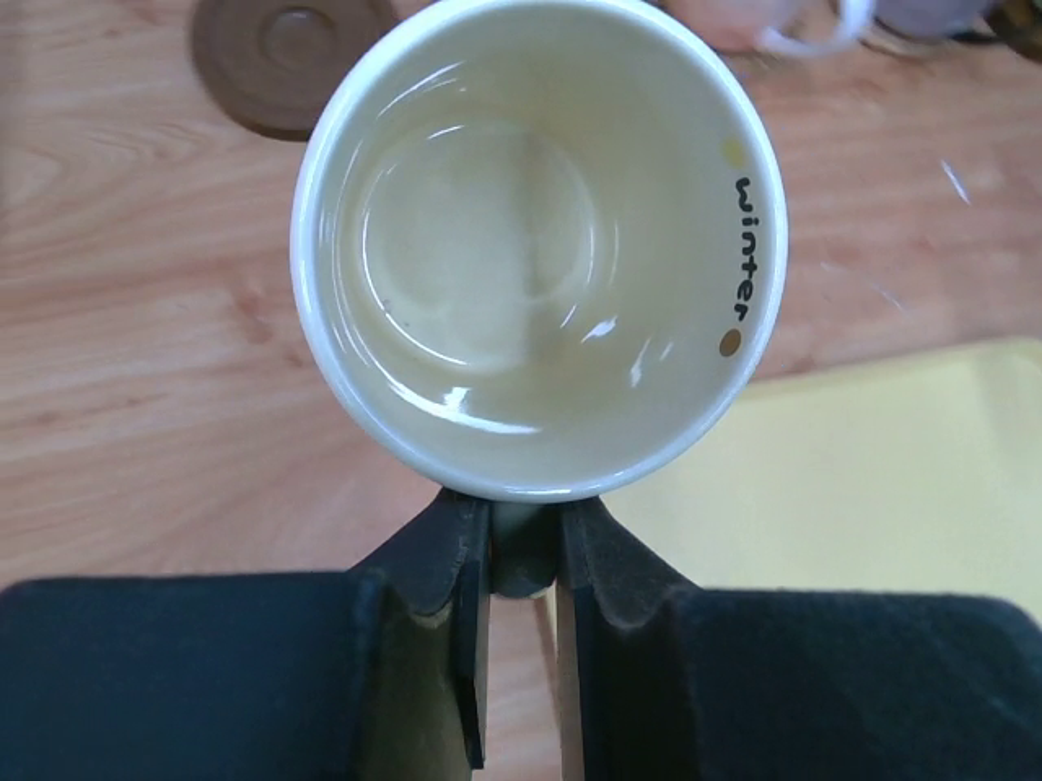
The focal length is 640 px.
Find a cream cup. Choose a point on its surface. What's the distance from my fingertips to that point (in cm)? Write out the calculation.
Where the fingertips would meet: pixel (527, 475), depth ≈ 14.9 cm
Cream cup: pixel (538, 244), depth ≈ 14.3 cm
Ahead = object depth − fingertip depth = 14.3 − 14.9 = -0.6 cm
Right of the fingertips ≈ 0.2 cm
Down from the fingertips ≈ -5.2 cm
Total distance = √(ahead² + right² + down²) = √((-0.6)² + 0.2² + (-5.2)²) = 5.2 cm
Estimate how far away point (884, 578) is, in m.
0.32
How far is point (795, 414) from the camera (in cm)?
32.8
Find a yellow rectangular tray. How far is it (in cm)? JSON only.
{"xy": [888, 474], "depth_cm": 32.7}
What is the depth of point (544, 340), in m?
0.15
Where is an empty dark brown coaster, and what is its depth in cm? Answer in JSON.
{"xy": [290, 59], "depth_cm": 33.1}
